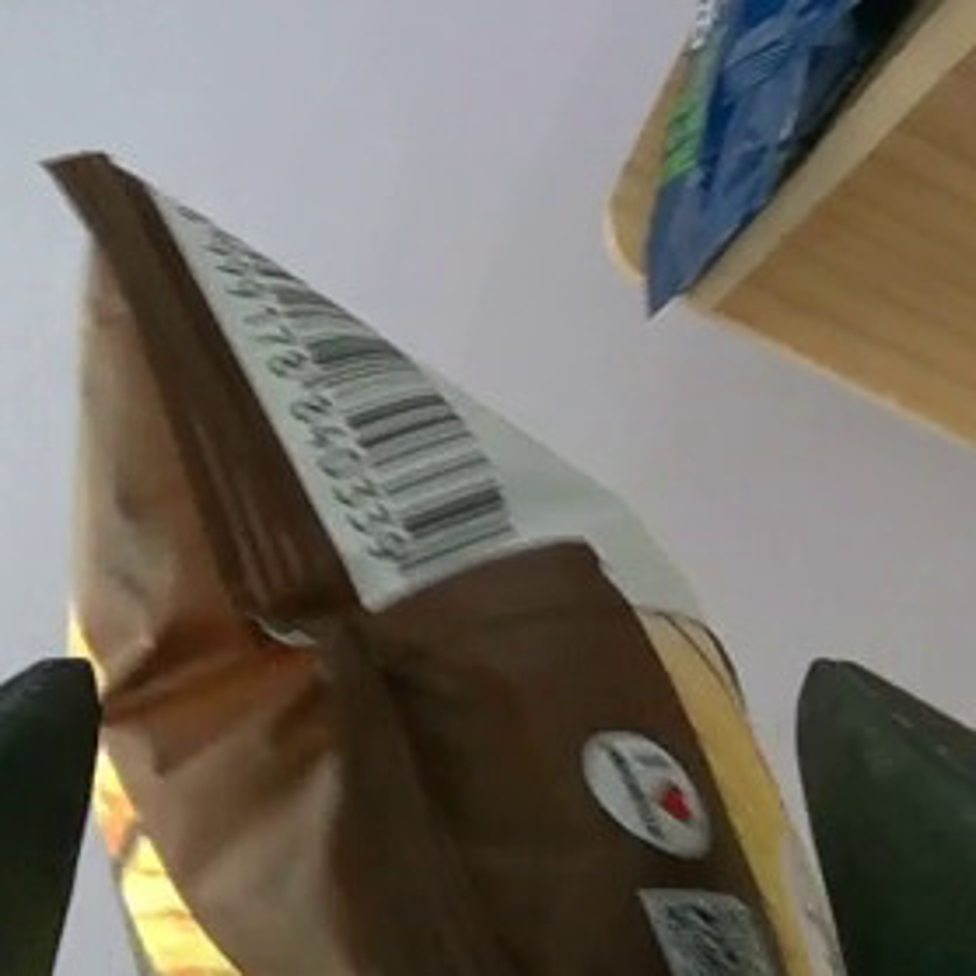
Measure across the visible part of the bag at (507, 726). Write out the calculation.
True size ≈ 7.1 cm
Edge pixels: (106, 837), (727, 667)
Size in the image = √((727 - 106)² + (837 - 667)²) = 644 px
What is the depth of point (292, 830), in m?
0.132
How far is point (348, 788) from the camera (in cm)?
13.1
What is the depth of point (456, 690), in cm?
13.9
